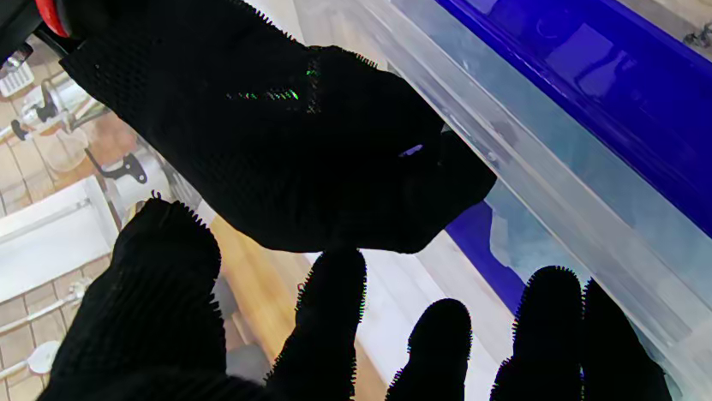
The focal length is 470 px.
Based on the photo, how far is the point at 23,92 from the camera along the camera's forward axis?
60.5 centimetres

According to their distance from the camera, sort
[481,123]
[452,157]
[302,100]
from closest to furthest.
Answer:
[481,123], [302,100], [452,157]

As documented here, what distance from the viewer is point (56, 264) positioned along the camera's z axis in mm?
500

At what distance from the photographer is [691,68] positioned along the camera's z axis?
0.336 ft

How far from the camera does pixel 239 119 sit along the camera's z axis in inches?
5.49

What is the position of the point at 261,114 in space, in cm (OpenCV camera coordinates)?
(-2.7, -2.5, 13.8)

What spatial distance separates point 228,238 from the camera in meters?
0.51

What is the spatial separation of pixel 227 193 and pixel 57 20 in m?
0.07

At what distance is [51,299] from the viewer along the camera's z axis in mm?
476

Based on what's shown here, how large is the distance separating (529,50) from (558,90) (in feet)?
0.06

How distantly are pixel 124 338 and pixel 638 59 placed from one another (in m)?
0.12

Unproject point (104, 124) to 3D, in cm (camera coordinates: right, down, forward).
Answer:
(-30.1, -9.1, 58.4)

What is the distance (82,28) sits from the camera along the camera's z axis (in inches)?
5.43

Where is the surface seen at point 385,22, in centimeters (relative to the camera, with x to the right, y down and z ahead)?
(0.9, -5.4, 14.2)

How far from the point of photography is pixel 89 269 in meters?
0.49

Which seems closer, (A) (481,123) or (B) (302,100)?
(A) (481,123)

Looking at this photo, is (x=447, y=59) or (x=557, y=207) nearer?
(x=557, y=207)

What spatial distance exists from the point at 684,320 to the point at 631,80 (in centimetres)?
5.6

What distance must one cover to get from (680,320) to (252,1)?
0.66 m

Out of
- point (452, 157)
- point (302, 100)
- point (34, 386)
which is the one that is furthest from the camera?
point (34, 386)

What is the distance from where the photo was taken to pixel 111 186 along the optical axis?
552mm

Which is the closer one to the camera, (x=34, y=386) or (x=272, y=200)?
(x=272, y=200)

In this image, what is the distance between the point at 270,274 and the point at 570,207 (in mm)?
412
